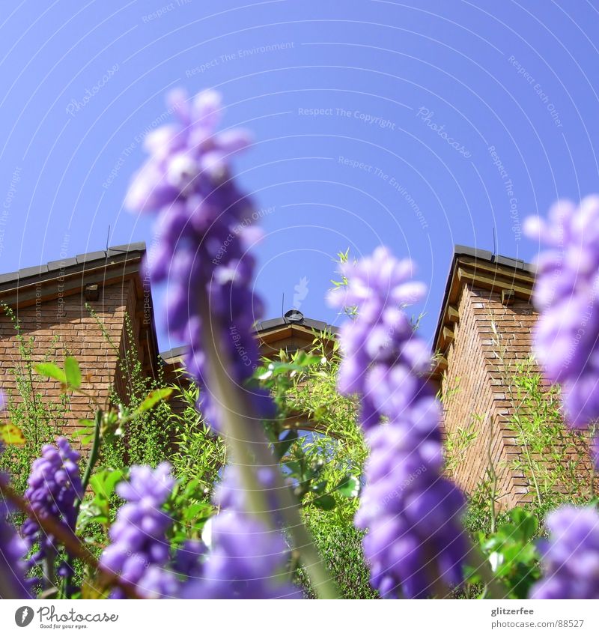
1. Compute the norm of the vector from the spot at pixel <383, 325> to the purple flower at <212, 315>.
Approximately 3.0 cm.
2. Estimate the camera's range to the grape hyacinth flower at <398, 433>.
Somewhere near 14.1 cm.
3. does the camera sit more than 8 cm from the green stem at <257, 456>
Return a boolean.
True
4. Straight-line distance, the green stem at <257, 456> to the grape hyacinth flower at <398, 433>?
About 2.3 cm.
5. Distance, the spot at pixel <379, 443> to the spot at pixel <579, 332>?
Somewhere around 3.6 cm.
